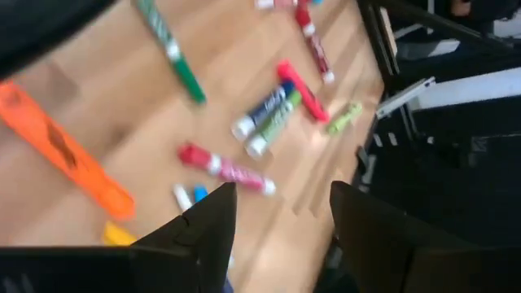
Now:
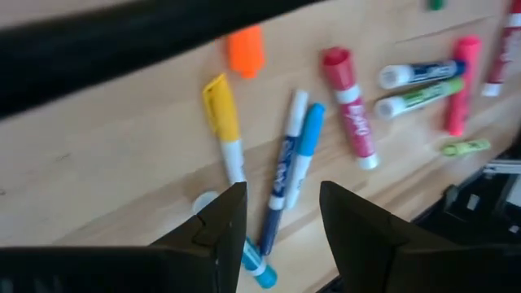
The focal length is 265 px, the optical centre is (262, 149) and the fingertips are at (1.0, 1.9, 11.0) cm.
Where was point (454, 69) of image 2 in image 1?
[283, 91]
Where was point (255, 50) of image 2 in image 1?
[115, 197]
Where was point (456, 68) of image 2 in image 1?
[284, 90]
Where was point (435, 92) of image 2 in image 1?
[283, 112]
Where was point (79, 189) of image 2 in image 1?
out of view
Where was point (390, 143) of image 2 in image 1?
[279, 162]
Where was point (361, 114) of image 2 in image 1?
[233, 169]
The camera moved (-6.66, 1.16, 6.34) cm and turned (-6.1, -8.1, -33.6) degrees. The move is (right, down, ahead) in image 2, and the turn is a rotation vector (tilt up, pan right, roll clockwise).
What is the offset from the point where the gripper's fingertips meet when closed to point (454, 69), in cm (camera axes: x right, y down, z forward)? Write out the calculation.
Same point in image 1: (283, 91)
Lens distortion: small
With the camera's turn undone = (283, 91) rotated by (6.1, 8.1, 33.6) degrees = (359, 94)
Disparity in x = 359 - 454 = -95 px
Pixels from centre = 359 - 262 = 97 px
Depth = (focal length * move right - pixels from centre * move ahead) / disparity = (265 * (-6.66) - 97 * 6.34) / (-95) = (-1764.9 - 614.98) / (-95) = -2379.88 / (-95) = 25.1 cm
Right of the camera ≈ 18.5 cm
Down from the camera ≈ -7.6 cm
Offset = (right, down, depth) - fingertips = (18.5, -7.6, 25.1) - (1.0, 1.9, 11.0) = (17.5, -9.5, 14.1) cm
Would the fingertips close on that exact spot? no
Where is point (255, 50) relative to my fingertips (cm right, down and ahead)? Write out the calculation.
Same point in image 1: (115, 197)
Lens distortion: small
With the camera's turn undone = (115, 197) rotated by (6.1, 8.1, 33.6) degrees = (165, 95)
Disparity in x = 165 - 255 = -90 px
Pixels from centre = 165 - 262 = -97 px
Depth = (focal length * move right - pixels from centre * move ahead) / disparity = (265 * (-6.66) - (-97) * 6.34) / (-90) = (-1764.9 - (-614.98)) / (-90) = -1149.92 / (-90) = 12.8 cm
Right of the camera = (x - centre x) * depth / focal length = (255 - 262) * 12.8 / 265 = -0.3 cm
Down from the camera = (y - centre y) * depth / focal length = (50 - 149) * 12.8 / 265 = -4.8 cm
Offset = (right, down, depth) - fingertips = (-0.3, -4.8, 12.8) - (1.0, 1.9, 11.0) = (-1.3, -6.7, 1.8) cm
Would the fingertips close on that exact spot? no
